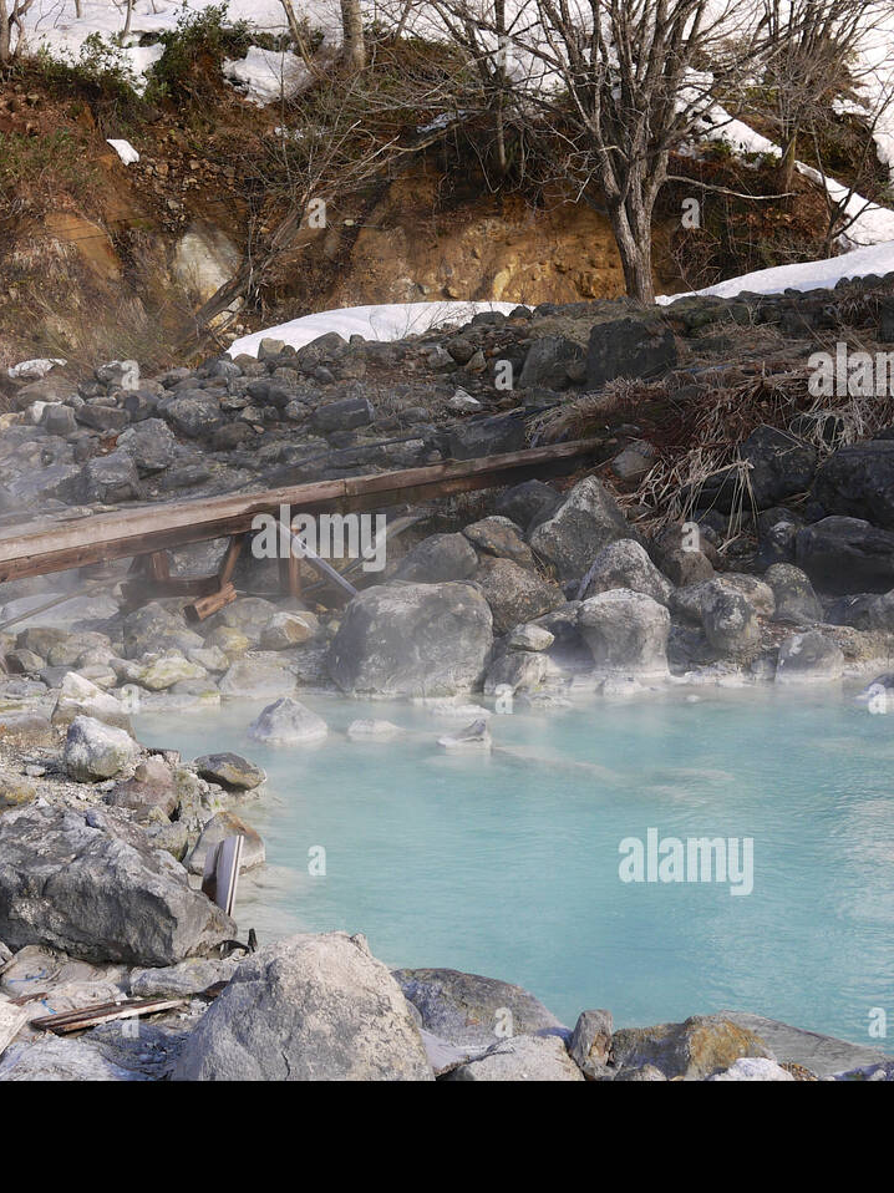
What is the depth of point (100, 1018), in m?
2.850
